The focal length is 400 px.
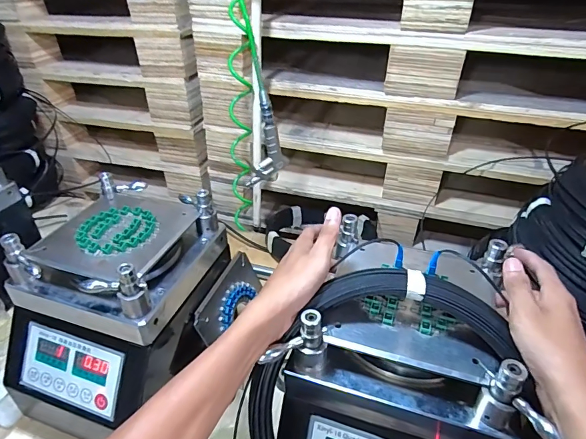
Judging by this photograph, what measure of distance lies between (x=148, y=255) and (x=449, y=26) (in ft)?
2.193

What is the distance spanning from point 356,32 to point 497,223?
51.3 cm

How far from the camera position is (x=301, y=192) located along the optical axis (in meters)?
1.021

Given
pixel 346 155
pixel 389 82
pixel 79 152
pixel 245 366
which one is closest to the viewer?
pixel 245 366

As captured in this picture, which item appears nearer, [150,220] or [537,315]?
[537,315]

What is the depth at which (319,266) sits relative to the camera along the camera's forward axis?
399 millimetres

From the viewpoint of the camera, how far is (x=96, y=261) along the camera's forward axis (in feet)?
1.623

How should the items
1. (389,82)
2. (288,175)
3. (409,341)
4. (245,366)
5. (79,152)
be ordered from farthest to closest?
(79,152) > (288,175) > (389,82) > (409,341) > (245,366)

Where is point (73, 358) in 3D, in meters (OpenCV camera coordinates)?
(-0.284, 0.180, 0.509)

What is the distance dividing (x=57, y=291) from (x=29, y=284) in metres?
0.046

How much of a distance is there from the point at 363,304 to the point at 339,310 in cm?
3.3

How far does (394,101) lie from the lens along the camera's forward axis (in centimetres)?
83.7

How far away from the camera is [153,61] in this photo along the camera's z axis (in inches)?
39.30

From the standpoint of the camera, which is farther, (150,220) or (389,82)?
(389,82)

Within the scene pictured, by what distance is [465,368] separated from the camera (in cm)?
36.3

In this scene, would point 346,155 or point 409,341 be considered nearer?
point 409,341

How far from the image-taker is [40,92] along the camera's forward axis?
114.6 cm

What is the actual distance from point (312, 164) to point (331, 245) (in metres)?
0.781

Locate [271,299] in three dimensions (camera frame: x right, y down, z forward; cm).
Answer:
(-2.0, 7.5, 37.3)

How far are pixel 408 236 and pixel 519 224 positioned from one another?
0.984 feet

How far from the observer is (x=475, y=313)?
367mm

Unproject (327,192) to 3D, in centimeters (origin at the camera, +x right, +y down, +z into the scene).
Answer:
(8.6, -6.9, 100.7)

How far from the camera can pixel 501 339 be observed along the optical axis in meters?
0.357
